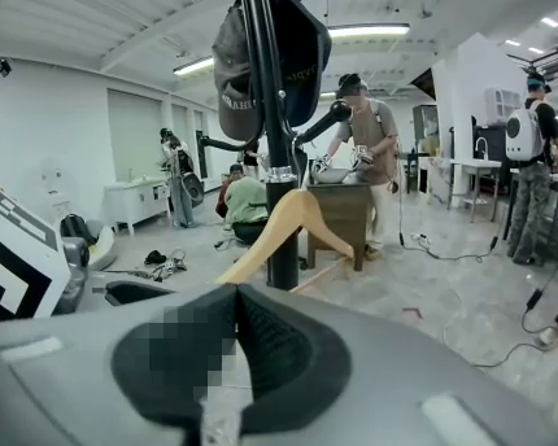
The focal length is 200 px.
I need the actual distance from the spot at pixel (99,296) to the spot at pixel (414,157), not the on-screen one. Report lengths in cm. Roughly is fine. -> around 499 cm
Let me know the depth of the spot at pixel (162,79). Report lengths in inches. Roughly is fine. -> around 111 in
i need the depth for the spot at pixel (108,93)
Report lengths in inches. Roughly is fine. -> around 81 in
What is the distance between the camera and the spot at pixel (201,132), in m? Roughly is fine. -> around 4.34 m
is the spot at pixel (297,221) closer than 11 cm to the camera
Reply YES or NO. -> NO
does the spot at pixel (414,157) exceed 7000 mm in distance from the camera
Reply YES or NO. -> NO
